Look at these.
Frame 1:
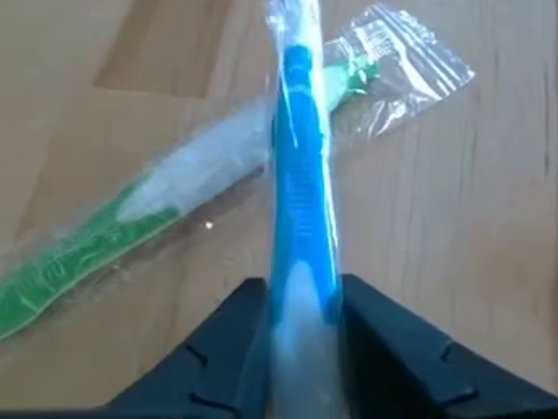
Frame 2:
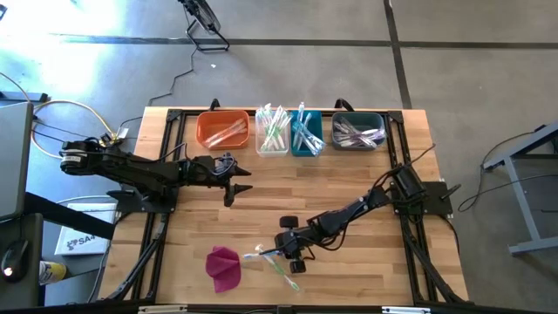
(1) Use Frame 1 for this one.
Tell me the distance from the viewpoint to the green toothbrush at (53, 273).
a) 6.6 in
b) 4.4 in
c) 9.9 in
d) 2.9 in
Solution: b
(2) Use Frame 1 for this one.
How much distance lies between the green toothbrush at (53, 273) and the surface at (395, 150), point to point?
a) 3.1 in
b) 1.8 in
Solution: a
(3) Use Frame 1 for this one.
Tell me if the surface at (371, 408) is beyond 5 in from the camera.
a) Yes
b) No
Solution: b
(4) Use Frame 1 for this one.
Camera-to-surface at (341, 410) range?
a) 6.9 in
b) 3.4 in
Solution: b
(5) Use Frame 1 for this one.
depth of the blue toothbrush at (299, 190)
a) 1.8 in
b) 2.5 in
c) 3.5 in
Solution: c
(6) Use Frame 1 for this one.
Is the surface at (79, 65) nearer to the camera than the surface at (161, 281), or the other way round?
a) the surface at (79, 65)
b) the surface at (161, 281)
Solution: b
